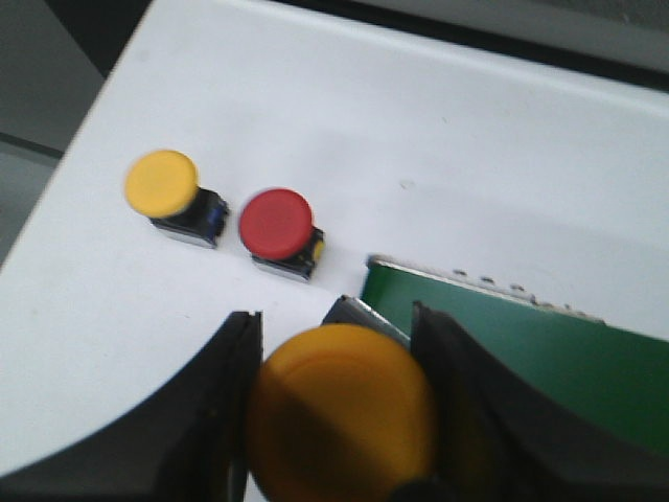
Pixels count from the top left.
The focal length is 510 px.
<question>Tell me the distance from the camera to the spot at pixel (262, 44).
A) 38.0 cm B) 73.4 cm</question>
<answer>A</answer>
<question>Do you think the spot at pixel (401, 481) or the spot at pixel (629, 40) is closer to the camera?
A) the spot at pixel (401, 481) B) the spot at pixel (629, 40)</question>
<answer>A</answer>
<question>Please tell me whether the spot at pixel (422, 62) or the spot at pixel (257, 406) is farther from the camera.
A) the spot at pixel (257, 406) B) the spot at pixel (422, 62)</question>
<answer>B</answer>
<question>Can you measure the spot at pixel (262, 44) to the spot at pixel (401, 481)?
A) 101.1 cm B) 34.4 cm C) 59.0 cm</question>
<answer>B</answer>
